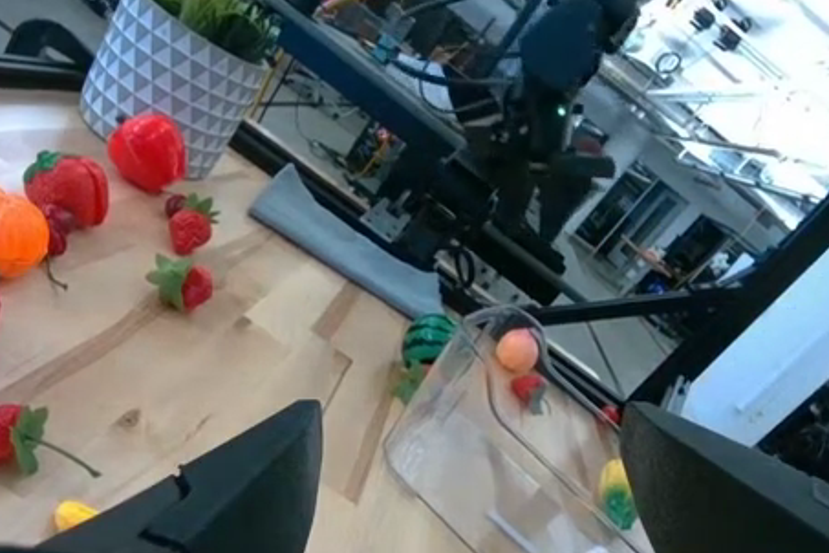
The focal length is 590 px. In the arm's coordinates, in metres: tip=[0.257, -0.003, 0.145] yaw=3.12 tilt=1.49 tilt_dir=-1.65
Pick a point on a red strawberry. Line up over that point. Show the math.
Red strawberry: pixel (182, 279)
Spot straight below the gripper: below the image
Gap right in the image ≈ -0.084 m
Gap up in the image ≈ 0.216 m
Image right, in the arm's axes = (cos(yaw), sin(yaw)) = (cos(3.12), sin(3.12)) = (-1.000, 0.022)
Image up, in the arm's axes = (-sin(yaw), cos(yaw)) = (-0.022, -1.000)
Move = gap right × image right + gap up × image up = -0.084 × (-1.000, 0.022) + 0.216 × (-0.022, -1.000) = (0.079, -0.218) m
Goal = tip + move = (0.257, -0.003) + (0.079, -0.218) = (0.336, -0.221) m
Length of the move = √(0.079² + (-0.218)²) = 0.232 m
Lined up before the move (within 0.02 m)? 0.232 ≥ 0.02, so no
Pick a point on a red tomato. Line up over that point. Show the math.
Red tomato: pixel (145, 145)
Spot straight below the gripper: below the image
Gap right in the image ≈ -0.161 m
Gap up in the image ≈ 0.326 m
Image right, in the arm's axes = (cos(yaw), sin(yaw)) = (cos(3.12), sin(3.12)) = (-1.000, 0.022)
Image up, in the arm's axes = (-sin(yaw), cos(yaw)) = (-0.022, -1.000)
Move = gap right × image right + gap up × image up = -0.161 × (-1.000, 0.022) + 0.326 × (-0.022, -1.000) = (0.154, -0.330) m
Goal = tip + move = (0.257, -0.003) + (0.154, -0.330) = (0.411, -0.333) m
Length of the move = √(0.154² + (-0.330)²) = 0.364 m
Lined up before the move (within 0.02 m)? 0.364 ≥ 0.02, so no
